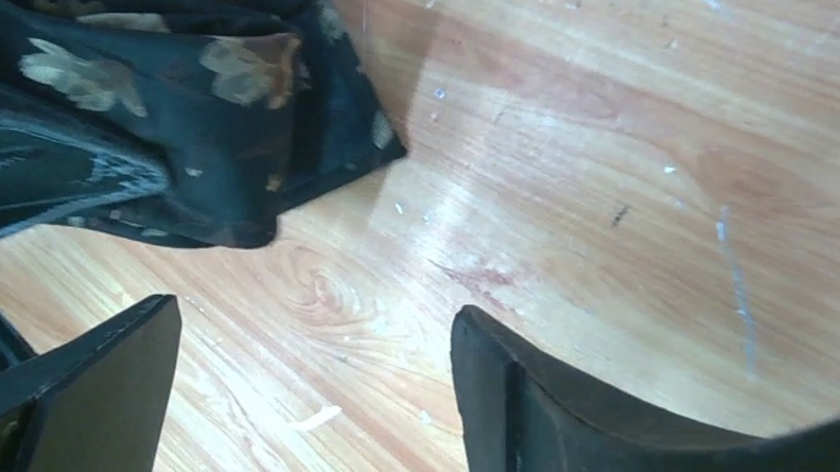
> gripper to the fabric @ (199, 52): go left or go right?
Left for the fabric.
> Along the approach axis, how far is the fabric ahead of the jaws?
5.1 cm or so.
